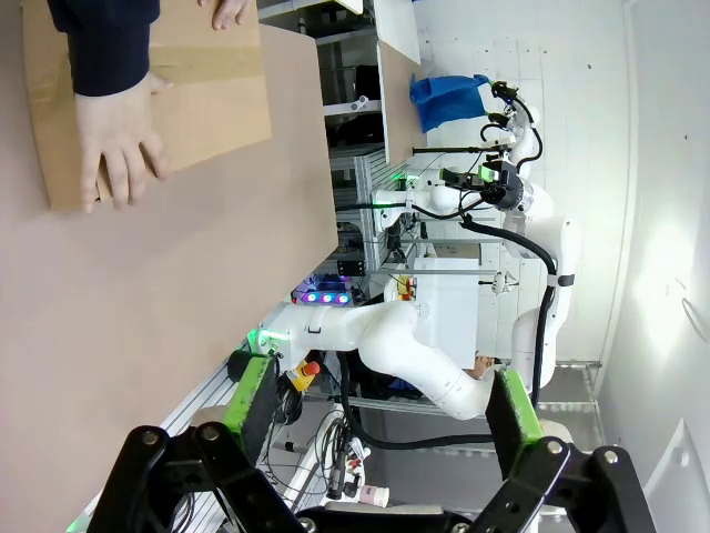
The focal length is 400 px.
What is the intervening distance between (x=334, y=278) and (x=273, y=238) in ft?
5.236

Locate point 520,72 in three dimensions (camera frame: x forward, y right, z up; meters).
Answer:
(2.944, 1.413, 1.700)

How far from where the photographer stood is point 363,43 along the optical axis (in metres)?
2.841

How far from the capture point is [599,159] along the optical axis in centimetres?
301.5

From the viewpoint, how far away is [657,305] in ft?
8.367

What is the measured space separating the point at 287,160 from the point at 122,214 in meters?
0.468

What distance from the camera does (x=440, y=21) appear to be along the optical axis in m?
2.949

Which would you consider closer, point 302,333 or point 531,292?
point 302,333

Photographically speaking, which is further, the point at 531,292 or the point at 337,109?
the point at 531,292

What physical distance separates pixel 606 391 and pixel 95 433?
14.217ft

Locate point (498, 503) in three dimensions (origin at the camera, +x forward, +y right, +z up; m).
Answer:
(0.073, 0.031, -0.050)

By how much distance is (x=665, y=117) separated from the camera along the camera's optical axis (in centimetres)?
226.6

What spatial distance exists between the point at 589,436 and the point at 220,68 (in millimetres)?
4332

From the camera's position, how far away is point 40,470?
319mm

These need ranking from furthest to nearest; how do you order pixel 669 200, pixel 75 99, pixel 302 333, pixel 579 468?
pixel 669 200 > pixel 302 333 > pixel 75 99 > pixel 579 468

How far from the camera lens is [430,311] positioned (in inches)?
85.57

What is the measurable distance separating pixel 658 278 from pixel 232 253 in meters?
3.221

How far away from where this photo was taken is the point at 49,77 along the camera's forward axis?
28.0 centimetres

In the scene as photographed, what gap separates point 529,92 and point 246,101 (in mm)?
3222

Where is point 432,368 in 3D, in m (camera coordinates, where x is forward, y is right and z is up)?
(0.896, 0.177, -0.219)

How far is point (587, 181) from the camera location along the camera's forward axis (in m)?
3.129

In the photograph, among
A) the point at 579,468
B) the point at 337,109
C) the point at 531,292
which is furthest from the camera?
the point at 531,292

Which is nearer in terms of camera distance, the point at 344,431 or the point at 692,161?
the point at 344,431
